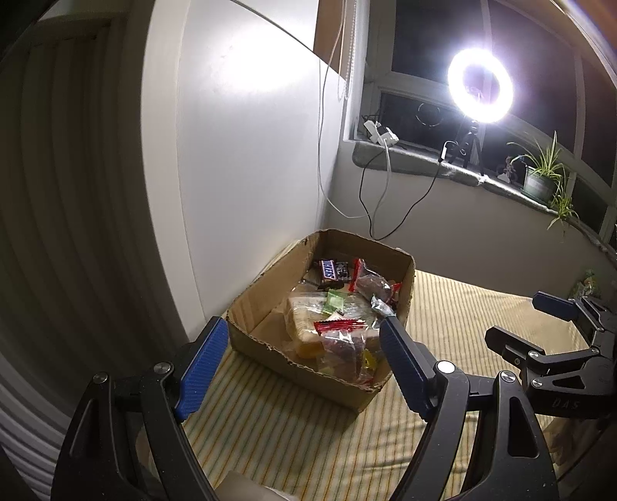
How much distance lies between pixel [477, 195] and pixel [399, 242], point to point in mm? Digits only. 316
Need depth of pixel [312, 283] from the camera. Answer in mm. Digits only. 367
depth of pixel [338, 55]
Answer in mm. Digits only. 452
Which is at less depth: pixel [447, 268] or pixel [302, 206]? pixel [302, 206]
What distance is pixel [399, 242] from the camera at in mm? Digits only. 754
Let me know whether pixel [477, 195] is farther from the camera than 300 mm. yes
From where this photo was taken, how far away is pixel [333, 417] in mm? Digits only. 194
